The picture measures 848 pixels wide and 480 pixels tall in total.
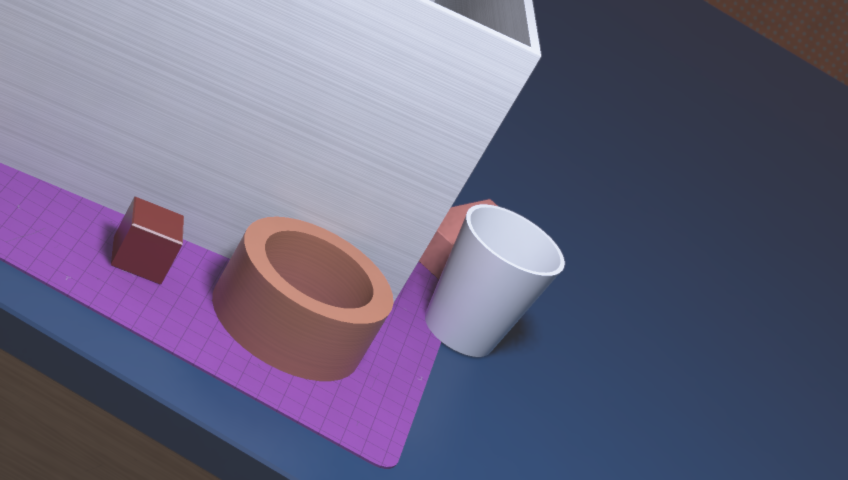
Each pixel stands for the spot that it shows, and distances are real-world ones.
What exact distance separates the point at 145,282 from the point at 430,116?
0.207m

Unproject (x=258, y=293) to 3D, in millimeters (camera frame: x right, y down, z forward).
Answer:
(-101, 33, 1368)

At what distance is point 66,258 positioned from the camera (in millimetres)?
1367

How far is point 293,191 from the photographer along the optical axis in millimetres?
1436

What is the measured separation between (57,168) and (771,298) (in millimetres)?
664

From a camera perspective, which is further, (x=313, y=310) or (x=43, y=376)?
(x=43, y=376)

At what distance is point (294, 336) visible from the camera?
53.88 inches

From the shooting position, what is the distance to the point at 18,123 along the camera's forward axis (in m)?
1.405

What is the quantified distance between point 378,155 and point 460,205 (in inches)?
8.06

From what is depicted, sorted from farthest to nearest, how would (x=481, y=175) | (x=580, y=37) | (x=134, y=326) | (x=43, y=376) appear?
(x=43, y=376) > (x=580, y=37) > (x=481, y=175) > (x=134, y=326)

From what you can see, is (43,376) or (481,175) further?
(43,376)

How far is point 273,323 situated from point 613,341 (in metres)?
0.351

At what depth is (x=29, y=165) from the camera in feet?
4.662

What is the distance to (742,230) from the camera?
1.913 m

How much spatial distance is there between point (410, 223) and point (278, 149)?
0.330 ft

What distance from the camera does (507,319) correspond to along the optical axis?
4.897 ft

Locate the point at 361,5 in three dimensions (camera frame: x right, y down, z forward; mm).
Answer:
(-38, -144, 1370)

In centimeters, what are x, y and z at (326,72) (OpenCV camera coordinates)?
(-6.1, -10.4, 139.3)

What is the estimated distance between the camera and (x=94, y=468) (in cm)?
273.8

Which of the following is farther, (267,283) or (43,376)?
(43,376)

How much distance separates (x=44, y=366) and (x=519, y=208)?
20.88 inches

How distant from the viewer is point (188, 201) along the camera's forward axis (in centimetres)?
143.8

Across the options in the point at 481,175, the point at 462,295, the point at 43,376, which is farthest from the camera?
the point at 43,376
